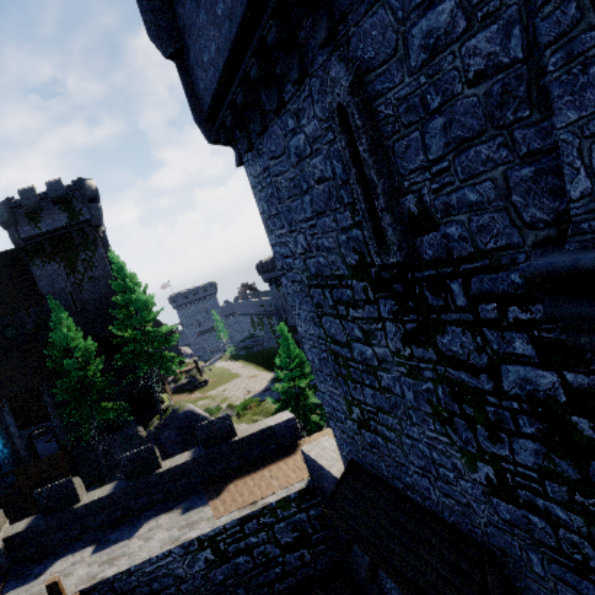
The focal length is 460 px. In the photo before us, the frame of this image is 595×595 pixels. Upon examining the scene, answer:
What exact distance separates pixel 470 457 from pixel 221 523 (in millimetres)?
9193

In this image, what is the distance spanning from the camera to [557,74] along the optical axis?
3710 millimetres

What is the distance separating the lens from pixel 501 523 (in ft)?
20.8

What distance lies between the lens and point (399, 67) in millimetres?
5385

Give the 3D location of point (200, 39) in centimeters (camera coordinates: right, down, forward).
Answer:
(-199, -508, 949)

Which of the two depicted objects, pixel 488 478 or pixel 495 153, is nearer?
pixel 495 153

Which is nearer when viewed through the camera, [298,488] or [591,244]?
[591,244]

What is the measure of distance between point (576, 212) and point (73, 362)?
31.6 meters

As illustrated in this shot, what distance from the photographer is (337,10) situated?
6.03 meters

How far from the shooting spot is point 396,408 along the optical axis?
313 inches

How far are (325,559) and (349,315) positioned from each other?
9.59m

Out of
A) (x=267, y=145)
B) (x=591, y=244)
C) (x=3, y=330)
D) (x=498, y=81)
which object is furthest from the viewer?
(x=3, y=330)

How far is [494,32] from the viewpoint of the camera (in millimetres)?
4283

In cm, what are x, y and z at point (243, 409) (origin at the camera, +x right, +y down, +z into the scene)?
(-618, 1251, 4983)

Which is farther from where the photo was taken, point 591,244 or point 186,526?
point 186,526

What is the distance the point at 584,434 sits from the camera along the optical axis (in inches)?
186

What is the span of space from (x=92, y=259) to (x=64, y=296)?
3893mm

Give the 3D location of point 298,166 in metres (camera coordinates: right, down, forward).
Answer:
(-0.05, -2.24, 8.35)

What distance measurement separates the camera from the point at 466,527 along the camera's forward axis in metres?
7.18

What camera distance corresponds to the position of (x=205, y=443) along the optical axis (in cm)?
1655

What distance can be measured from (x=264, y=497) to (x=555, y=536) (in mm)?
9891

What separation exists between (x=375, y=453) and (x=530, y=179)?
653 cm

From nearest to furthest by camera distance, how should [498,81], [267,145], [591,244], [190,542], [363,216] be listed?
1. [591,244]
2. [498,81]
3. [363,216]
4. [267,145]
5. [190,542]
